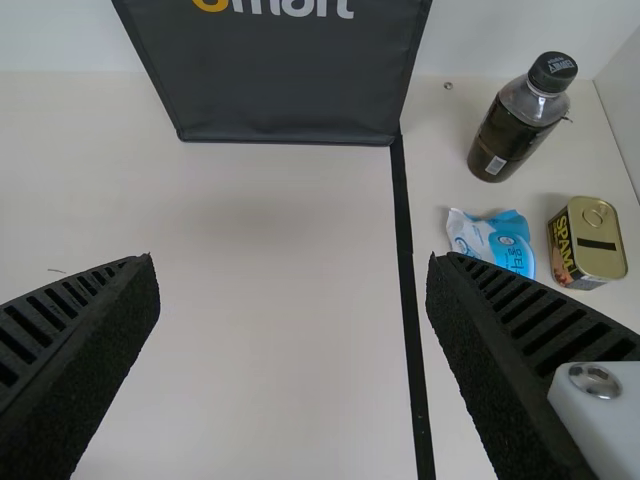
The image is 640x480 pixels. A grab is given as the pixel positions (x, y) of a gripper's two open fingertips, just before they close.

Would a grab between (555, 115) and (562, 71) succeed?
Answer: Yes

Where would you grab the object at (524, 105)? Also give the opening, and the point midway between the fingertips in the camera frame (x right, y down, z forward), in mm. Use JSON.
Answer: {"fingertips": [[515, 66], [576, 97]], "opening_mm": 68, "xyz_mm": [233, -164, 403]}

